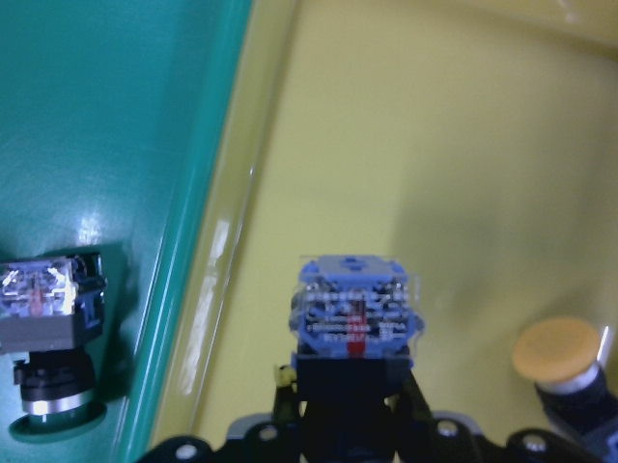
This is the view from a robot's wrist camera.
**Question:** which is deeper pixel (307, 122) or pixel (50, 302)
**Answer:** pixel (307, 122)

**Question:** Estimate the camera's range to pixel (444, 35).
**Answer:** 216mm

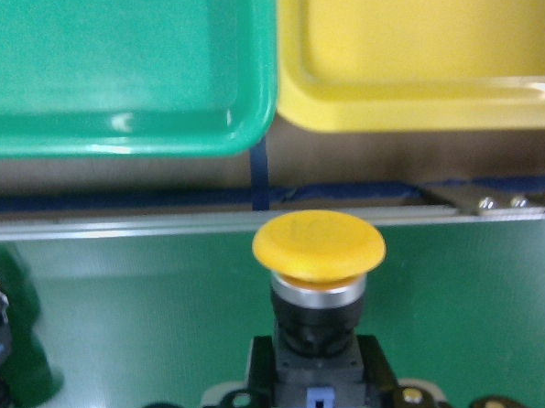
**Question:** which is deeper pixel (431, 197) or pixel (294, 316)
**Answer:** pixel (431, 197)

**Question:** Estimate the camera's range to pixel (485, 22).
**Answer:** 224mm

